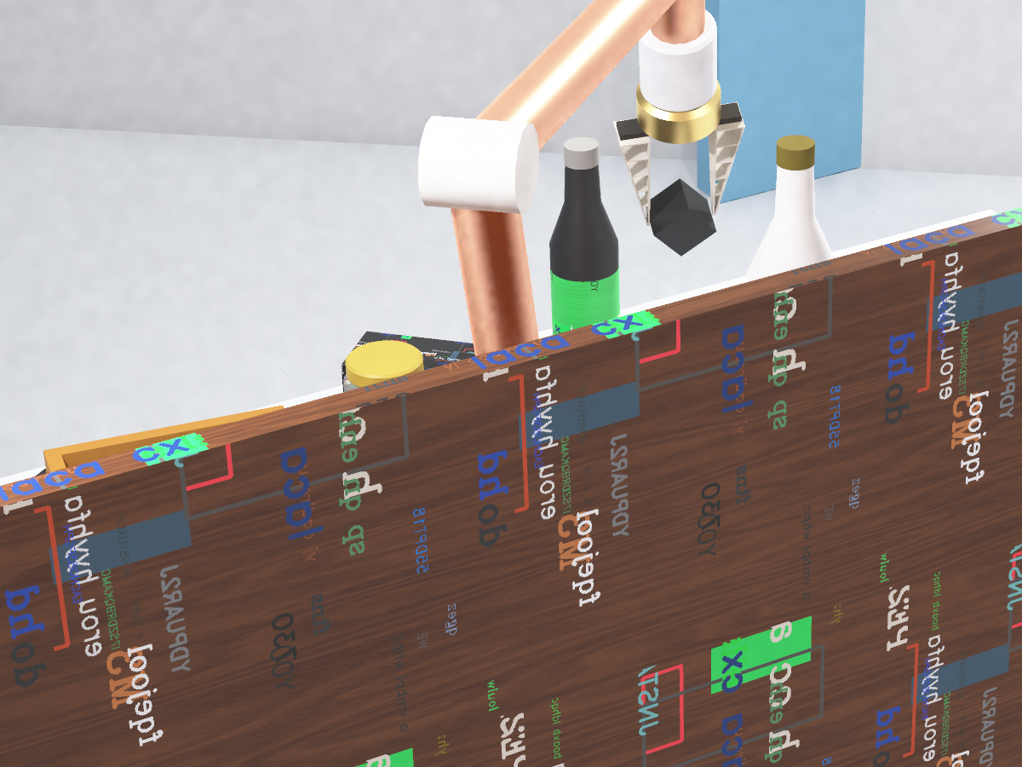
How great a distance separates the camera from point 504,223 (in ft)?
5.594

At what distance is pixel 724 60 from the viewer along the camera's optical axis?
4405mm

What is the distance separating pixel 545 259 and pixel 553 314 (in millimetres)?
2010

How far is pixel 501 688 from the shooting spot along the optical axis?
1578mm

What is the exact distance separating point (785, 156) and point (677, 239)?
9.21 inches

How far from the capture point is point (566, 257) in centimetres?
232.2

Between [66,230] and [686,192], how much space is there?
239.7 cm

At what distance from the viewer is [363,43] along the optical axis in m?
4.713

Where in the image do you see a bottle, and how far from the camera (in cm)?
(582,246), 231.6 cm

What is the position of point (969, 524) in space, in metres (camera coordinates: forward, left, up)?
(1.699, -0.288, -0.089)

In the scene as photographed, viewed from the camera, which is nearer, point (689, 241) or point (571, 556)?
point (571, 556)

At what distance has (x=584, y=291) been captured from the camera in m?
2.333

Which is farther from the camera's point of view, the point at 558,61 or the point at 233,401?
the point at 233,401

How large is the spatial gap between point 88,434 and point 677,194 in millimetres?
1797

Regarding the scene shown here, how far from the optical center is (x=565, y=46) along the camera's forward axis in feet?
6.042

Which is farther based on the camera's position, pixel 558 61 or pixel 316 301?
pixel 316 301

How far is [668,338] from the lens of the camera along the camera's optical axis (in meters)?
1.524

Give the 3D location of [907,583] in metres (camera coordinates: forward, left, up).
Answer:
(1.695, -0.249, -0.125)
